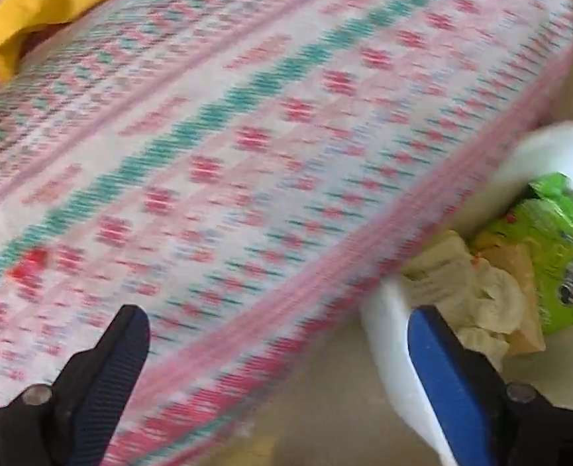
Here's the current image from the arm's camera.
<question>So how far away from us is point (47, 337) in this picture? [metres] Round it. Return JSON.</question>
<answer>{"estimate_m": 0.18}</answer>
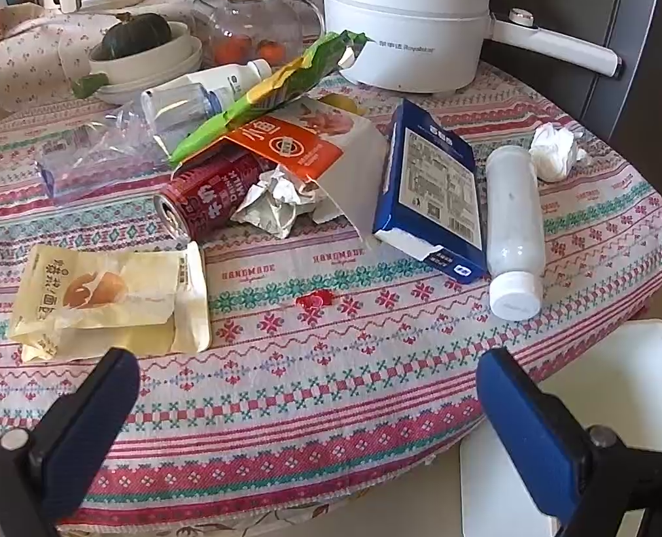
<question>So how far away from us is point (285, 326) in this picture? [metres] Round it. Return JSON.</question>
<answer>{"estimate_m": 0.27}</answer>
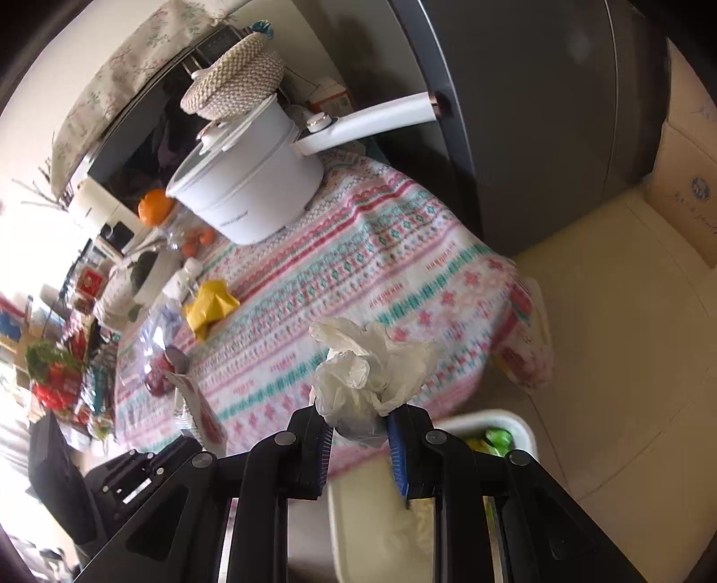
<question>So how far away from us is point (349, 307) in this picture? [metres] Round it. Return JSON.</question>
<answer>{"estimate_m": 0.30}</answer>
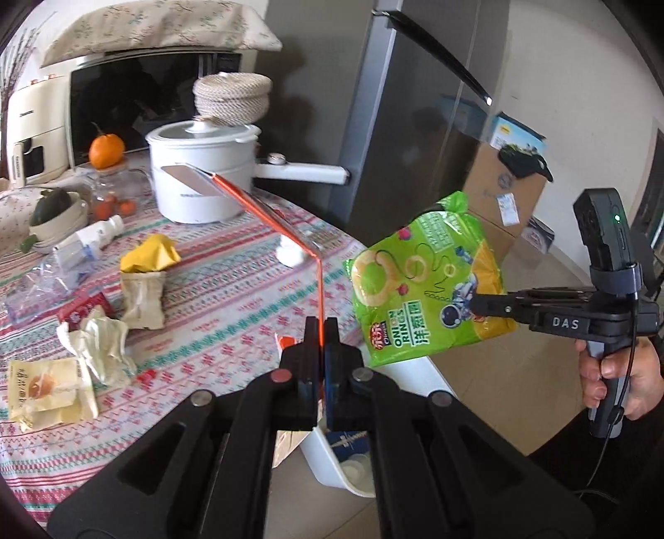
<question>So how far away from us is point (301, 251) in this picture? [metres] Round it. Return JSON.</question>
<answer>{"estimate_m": 0.41}</answer>
